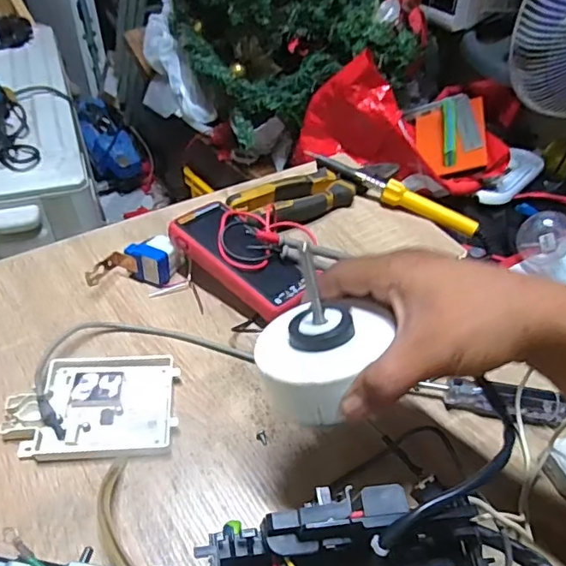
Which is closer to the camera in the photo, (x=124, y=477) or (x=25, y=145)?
(x=124, y=477)

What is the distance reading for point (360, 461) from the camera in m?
0.390

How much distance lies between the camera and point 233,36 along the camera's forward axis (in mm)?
1352

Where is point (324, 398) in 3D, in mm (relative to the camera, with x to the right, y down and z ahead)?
(24, 71, 292)

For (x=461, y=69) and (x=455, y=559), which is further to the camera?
(x=461, y=69)

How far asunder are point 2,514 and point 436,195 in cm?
97.5

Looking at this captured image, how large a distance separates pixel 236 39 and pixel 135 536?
1.232 metres

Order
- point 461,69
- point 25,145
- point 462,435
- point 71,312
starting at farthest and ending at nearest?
point 461,69 → point 25,145 → point 71,312 → point 462,435

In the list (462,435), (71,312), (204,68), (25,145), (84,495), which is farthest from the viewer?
(204,68)

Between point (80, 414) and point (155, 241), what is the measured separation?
0.200 m

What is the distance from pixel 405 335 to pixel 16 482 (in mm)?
313

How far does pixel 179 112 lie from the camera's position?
1.425 meters

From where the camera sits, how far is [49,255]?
568mm

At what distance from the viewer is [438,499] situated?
26.8 centimetres

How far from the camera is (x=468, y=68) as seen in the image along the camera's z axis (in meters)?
1.352

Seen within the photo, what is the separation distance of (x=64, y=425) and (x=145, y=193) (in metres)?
1.565

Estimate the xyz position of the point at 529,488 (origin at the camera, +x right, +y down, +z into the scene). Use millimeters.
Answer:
(195, 166, 382)

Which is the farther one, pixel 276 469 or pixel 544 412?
pixel 544 412

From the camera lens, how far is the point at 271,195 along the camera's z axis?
24.82 inches

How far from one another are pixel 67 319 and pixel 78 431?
0.453 ft

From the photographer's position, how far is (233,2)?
3.936 ft

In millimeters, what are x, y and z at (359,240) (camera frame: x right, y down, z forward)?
(87, -38, 620)

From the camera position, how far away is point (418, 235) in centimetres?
63.0
